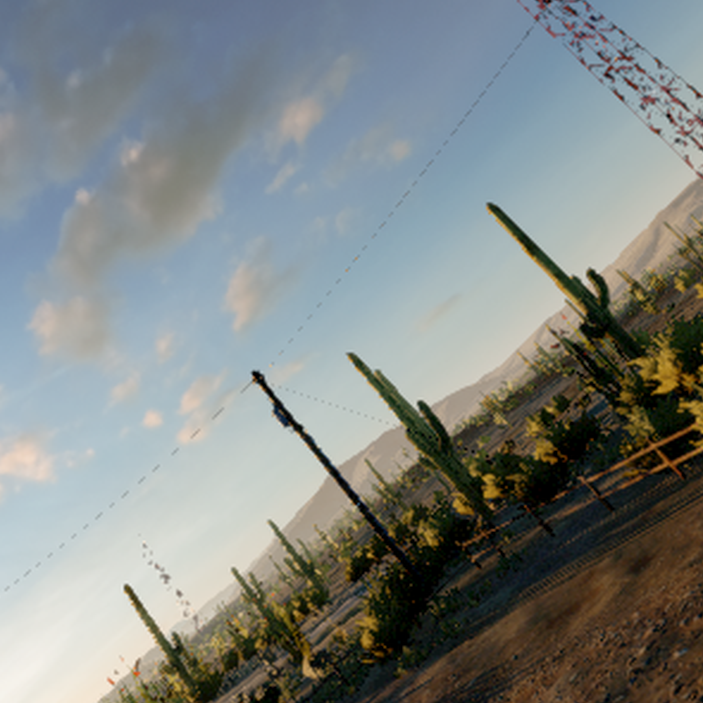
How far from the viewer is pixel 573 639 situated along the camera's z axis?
11.9m

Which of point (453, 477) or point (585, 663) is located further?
point (453, 477)

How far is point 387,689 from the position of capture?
18.5 m

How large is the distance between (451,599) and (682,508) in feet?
27.9

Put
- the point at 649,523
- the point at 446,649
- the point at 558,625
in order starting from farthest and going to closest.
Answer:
the point at 446,649 → the point at 649,523 → the point at 558,625

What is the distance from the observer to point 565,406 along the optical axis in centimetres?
7376

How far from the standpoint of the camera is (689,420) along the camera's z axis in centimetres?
1692

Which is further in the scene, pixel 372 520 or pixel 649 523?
pixel 372 520

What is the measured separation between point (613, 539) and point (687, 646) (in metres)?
7.50

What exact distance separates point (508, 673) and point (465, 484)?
1963 cm

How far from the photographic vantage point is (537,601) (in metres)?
15.9

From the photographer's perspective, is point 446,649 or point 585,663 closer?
point 585,663

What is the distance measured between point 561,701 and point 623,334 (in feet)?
67.1

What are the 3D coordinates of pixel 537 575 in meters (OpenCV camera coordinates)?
(4.06, 4.89, 17.84)

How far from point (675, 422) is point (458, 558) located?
1380 centimetres

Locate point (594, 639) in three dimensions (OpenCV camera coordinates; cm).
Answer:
(331, 392, 1122)

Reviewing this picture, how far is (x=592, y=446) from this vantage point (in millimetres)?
27976

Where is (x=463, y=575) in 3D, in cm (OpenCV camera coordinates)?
(344, 696, 2521)

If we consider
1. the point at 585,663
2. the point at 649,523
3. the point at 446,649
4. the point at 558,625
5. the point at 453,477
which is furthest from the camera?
the point at 453,477

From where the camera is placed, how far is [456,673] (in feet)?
50.0

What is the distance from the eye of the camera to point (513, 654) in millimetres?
13865

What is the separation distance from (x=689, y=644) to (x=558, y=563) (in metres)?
8.84

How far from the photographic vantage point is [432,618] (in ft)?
68.6
